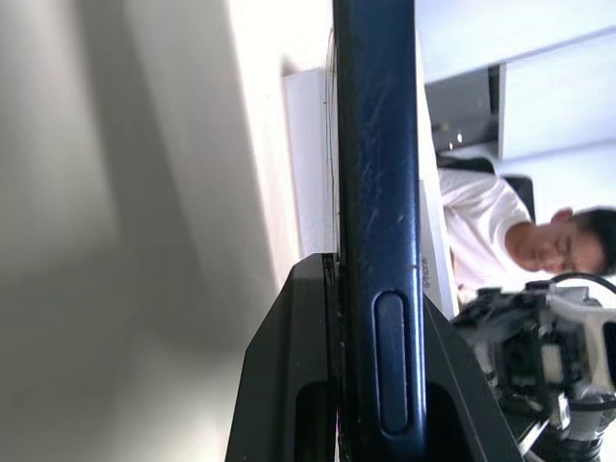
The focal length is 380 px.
<question>What's the depth to point (273,364)?</question>
<answer>2.5 inches</answer>
<question>Camera distance of point (272,132)?</question>
<answer>9.6 inches</answer>
<question>the camera and point (508,410) less than 4 inches apart? Write 1 for yes and 0 for no.</question>
<answer>0</answer>
